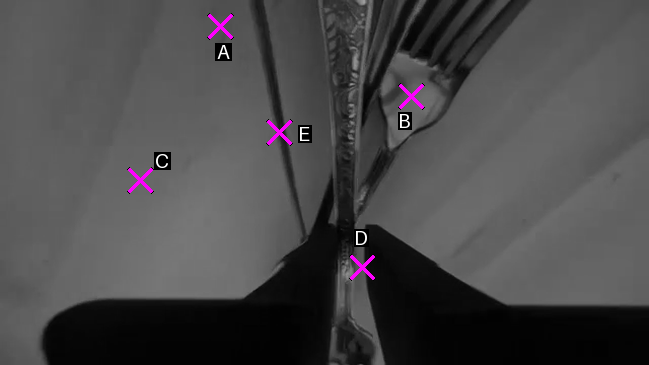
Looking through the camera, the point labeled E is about 110 mm away.
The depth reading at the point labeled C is 118 mm.
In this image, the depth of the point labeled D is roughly 136 mm.
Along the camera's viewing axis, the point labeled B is 97 mm out.
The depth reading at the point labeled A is 95 mm.
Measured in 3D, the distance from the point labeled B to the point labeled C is 98 mm.
